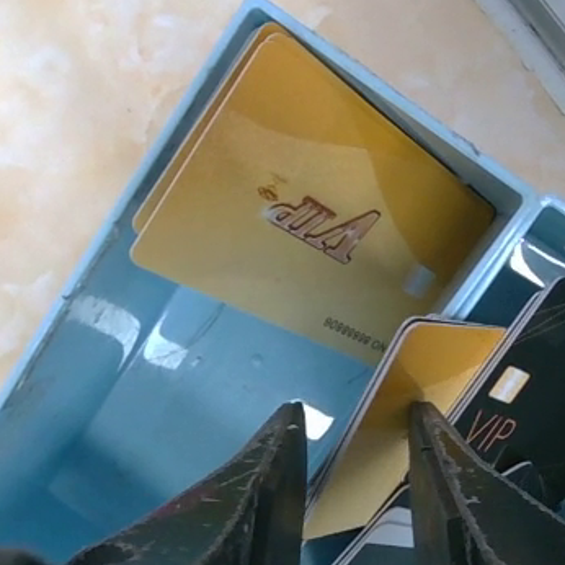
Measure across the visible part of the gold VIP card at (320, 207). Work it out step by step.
True size ≈ 5.3 cm
Edge pixels: (252, 311), (381, 117)
Size in pixels = √((381 - 252)² + (311 - 117)²) = 233 px
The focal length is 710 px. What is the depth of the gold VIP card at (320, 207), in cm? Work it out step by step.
Distance = focal length × true size / size in pixels = 710 × 5.3 / 233 = 16.2 cm
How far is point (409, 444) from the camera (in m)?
0.139
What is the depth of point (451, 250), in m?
0.179
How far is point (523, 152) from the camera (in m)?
0.217
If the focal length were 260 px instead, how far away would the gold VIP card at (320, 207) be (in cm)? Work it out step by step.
Distance = focal length × true size / size in pixels = 260 × 5.3 / 233 = 5.9 cm
